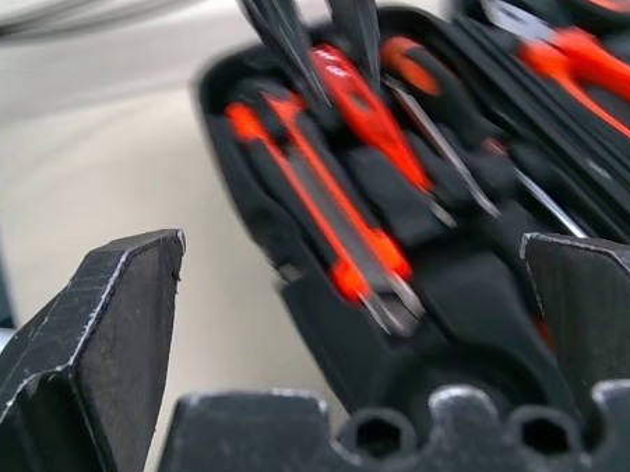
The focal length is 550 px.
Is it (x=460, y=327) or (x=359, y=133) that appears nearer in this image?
(x=460, y=327)

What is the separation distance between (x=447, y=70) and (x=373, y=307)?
13.7 cm

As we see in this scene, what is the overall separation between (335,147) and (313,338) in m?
0.103

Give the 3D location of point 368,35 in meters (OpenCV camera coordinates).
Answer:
(0.024, -0.091, 0.250)

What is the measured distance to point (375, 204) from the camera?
9.34 inches

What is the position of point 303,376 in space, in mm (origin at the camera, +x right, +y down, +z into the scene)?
(-4, 54, 217)

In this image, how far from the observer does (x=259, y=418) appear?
5.1 cm

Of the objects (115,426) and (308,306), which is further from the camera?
(308,306)

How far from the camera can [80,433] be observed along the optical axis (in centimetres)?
6.3

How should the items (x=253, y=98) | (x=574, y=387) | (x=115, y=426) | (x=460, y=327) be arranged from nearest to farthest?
1. (x=115, y=426)
2. (x=574, y=387)
3. (x=460, y=327)
4. (x=253, y=98)

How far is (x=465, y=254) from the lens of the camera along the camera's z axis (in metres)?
0.227

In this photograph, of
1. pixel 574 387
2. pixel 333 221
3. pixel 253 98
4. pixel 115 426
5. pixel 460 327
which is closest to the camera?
pixel 115 426

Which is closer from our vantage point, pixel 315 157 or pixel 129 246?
pixel 129 246

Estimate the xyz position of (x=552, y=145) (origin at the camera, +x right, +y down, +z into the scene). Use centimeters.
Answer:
(10.6, -4.0, 24.5)

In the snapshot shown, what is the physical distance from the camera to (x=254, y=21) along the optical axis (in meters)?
0.245

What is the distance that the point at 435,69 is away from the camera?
27.7 cm

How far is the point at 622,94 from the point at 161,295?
0.262 meters

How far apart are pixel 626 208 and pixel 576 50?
0.103 meters

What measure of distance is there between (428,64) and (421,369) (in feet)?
0.516

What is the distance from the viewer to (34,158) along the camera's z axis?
0.290m

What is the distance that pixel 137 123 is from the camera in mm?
303

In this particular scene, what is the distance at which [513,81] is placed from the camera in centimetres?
26.8
